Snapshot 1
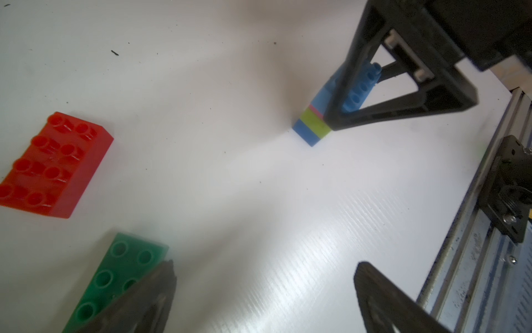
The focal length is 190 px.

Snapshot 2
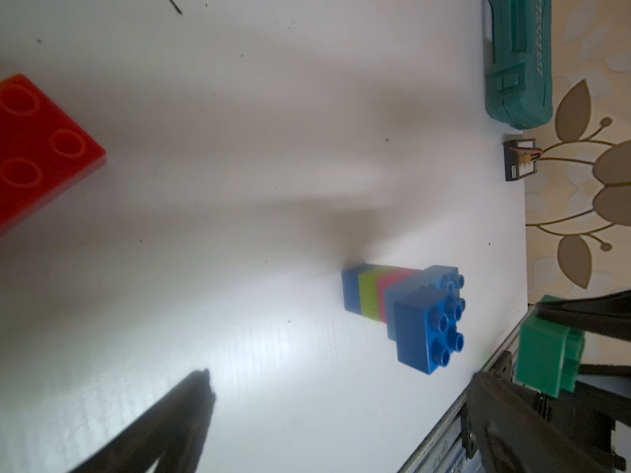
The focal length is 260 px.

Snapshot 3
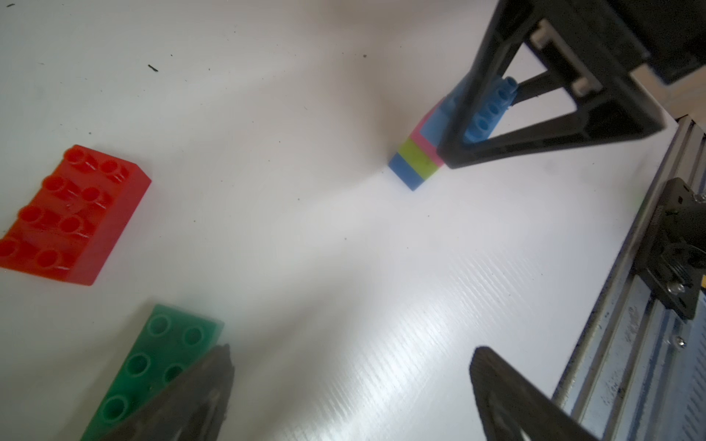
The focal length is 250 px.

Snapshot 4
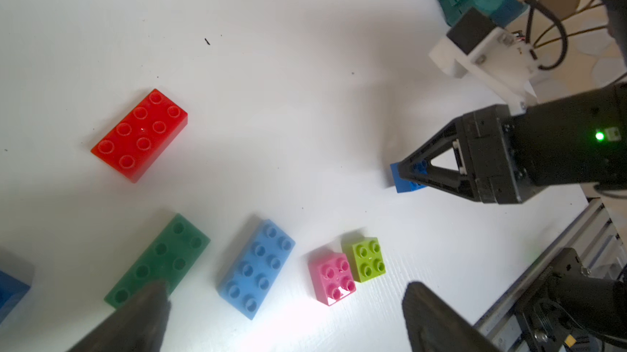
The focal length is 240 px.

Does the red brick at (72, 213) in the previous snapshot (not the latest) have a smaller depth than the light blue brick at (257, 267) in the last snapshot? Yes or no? yes
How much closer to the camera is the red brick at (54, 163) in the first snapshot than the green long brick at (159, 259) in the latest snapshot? 4 cm
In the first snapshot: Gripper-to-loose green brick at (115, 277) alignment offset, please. left by 9 cm, down by 2 cm
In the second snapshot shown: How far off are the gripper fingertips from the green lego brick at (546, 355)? ~12 cm
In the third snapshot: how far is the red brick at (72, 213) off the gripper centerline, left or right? left by 14 cm
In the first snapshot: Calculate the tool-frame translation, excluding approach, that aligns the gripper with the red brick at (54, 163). left by 14 cm, up by 3 cm
